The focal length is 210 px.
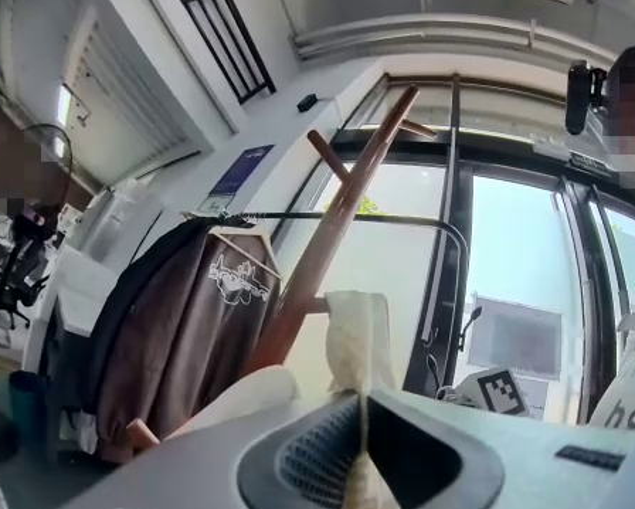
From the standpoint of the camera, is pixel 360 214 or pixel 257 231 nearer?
pixel 360 214

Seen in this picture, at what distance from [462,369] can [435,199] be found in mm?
967

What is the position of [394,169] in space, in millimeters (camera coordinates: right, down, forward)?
(529, -625, 1436)

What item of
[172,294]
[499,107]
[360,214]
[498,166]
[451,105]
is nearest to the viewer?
[172,294]

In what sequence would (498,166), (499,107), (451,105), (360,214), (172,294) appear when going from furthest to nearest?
(499,107)
(451,105)
(498,166)
(360,214)
(172,294)

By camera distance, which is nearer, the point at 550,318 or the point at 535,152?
the point at 550,318

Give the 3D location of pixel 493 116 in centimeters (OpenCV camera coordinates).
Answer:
(190.0, -169.0, 176.5)

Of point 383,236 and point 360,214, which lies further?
point 383,236

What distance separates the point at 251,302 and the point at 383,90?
9.956 ft

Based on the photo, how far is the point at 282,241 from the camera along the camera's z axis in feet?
4.429

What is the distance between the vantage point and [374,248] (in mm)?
1119

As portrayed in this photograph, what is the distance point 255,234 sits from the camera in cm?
85.2

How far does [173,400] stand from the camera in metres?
0.456

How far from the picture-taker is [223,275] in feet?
2.293

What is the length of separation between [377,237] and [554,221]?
3.485ft

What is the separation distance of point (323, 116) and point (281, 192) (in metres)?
0.756

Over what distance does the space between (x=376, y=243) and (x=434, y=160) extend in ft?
2.602

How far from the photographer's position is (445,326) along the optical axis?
723 mm

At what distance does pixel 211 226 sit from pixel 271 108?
199.5 centimetres

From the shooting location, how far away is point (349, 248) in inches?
46.54

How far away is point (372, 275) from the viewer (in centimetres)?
103.7

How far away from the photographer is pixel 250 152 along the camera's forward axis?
1.500 m

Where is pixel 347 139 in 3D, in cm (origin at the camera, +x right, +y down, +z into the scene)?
(21.2, -91.2, 161.1)
